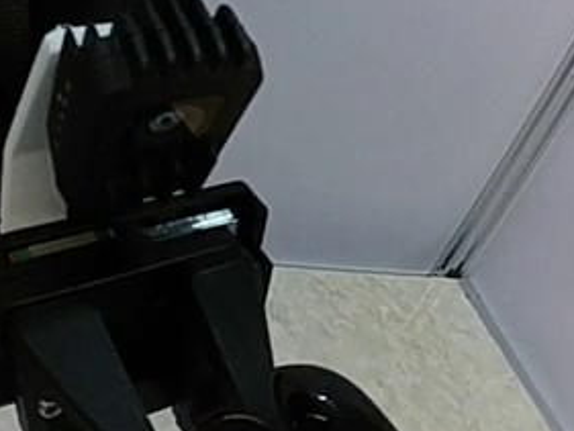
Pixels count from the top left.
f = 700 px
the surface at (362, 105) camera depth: 0.754 m
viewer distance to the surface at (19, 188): 0.169 m
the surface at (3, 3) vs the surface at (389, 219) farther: the surface at (389, 219)
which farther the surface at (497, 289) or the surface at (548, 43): the surface at (497, 289)
